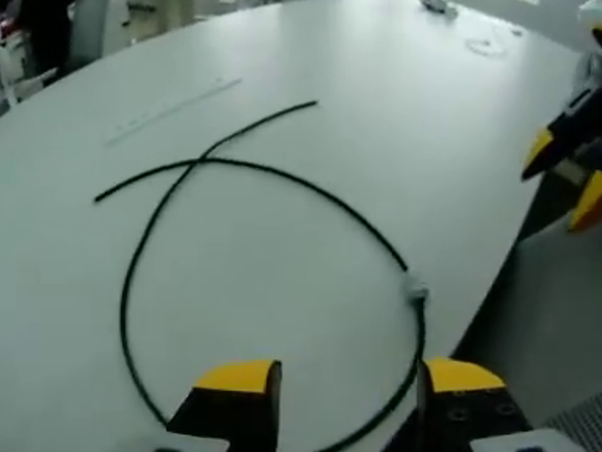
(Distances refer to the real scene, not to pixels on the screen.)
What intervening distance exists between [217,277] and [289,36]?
73.6 cm

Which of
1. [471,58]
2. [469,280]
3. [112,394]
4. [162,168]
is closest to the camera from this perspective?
[112,394]

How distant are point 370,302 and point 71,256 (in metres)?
0.35

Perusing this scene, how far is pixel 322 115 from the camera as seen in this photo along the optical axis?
508mm

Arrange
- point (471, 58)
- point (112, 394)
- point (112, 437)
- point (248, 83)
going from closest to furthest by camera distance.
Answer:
point (112, 437) < point (112, 394) < point (248, 83) < point (471, 58)

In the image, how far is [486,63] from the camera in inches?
28.46

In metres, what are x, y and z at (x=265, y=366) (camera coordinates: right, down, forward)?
(-0.012, 0.044, 0.098)

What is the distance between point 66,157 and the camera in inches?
18.39

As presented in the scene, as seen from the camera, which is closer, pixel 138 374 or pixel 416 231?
pixel 138 374

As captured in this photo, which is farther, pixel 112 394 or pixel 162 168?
pixel 162 168

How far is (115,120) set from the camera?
0.54 m

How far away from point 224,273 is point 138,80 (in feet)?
1.92

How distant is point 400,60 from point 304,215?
54.1 centimetres

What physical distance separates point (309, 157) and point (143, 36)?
406.7 cm

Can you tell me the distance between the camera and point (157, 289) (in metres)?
0.31

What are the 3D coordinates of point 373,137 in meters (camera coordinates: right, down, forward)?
(0.105, -0.130, 0.465)

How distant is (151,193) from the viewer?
39.7 centimetres

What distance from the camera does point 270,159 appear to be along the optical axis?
1.427ft

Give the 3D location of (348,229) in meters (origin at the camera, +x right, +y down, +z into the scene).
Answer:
(0.051, 0.004, 0.352)

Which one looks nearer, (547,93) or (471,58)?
(547,93)

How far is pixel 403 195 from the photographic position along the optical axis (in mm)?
384

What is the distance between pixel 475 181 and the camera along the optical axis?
1.313 feet

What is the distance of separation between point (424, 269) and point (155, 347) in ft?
0.88
